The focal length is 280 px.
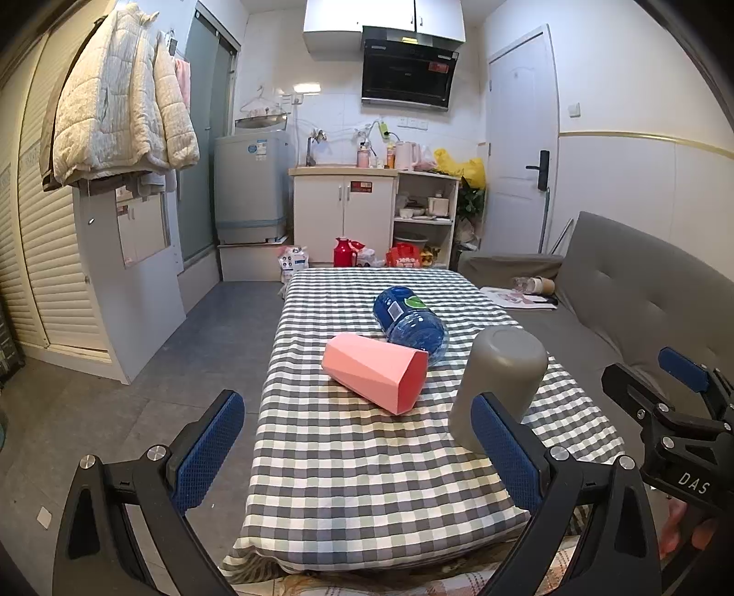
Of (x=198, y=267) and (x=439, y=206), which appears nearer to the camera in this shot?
(x=198, y=267)

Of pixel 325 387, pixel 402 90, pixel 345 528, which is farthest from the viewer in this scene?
pixel 402 90

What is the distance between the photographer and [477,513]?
0.536ft

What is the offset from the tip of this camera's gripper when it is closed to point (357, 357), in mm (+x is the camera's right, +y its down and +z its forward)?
(1, 7, 135)

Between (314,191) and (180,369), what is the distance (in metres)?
1.421

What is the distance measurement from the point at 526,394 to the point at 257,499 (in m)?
0.224

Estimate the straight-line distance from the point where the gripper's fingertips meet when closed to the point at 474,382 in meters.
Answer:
0.124

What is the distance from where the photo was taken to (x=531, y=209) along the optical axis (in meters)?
1.447

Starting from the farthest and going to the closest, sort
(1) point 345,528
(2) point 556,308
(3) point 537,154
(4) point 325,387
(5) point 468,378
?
(3) point 537,154 → (2) point 556,308 → (4) point 325,387 → (5) point 468,378 → (1) point 345,528

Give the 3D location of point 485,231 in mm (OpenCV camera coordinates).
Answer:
(1070, -684, 2117)

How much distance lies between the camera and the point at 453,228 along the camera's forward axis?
7.162 ft

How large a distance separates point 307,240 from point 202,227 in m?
0.764

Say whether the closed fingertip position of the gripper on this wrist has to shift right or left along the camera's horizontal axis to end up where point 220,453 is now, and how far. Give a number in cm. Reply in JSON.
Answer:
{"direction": "left", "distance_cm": 4.8}

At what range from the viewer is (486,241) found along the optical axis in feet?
6.885

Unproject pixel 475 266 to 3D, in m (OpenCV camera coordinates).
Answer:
(0.503, -0.200, 1.118)

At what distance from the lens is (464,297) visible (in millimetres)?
529

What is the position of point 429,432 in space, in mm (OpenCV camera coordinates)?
(68, 112, 244)

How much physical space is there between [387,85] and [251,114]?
1137 mm

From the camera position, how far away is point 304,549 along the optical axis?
0.141 metres

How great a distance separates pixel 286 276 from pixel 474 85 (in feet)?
7.727

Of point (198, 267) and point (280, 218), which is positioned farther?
point (280, 218)

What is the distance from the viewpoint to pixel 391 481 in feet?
0.648

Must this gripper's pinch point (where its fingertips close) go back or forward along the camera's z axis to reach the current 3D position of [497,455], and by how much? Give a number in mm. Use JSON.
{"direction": "back", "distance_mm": 50}

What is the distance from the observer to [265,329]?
1.391 metres

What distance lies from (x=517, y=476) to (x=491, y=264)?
120.3 centimetres

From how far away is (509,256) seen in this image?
1.120m

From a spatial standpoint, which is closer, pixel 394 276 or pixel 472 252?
pixel 394 276
